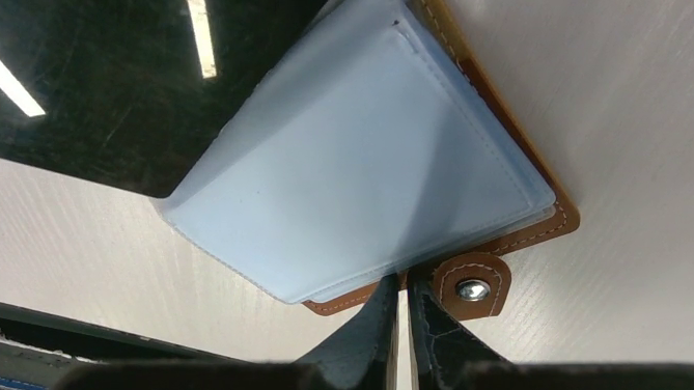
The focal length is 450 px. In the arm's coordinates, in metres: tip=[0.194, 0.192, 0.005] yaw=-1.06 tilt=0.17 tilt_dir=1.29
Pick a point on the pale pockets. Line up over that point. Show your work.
Pale pockets: pixel (364, 168)
Spot straight below the gripper: (404, 273)
Error right in the image ≈ -0.008 m
Error up in the image ≈ 0.054 m
Image right, in the arm's axes = (cos(yaw), sin(yaw)) = (cos(-1.06), sin(-1.06)) = (0.489, -0.872)
Image up, in the arm's axes = (-sin(yaw), cos(yaw)) = (0.872, 0.489)
Move = error right · image right + error up · image up = -0.008 · (0.489, -0.872) + 0.054 · (0.872, 0.489) = (0.043, 0.033) m
Target = tip + move = (0.194, 0.192) + (0.043, 0.033) = (0.237, 0.225) m
Length of the move = √(0.043² + 0.033²) = 0.054 m
Lined up before moving (within 0.02 m)? 0.054 ≥ 0.02, so no
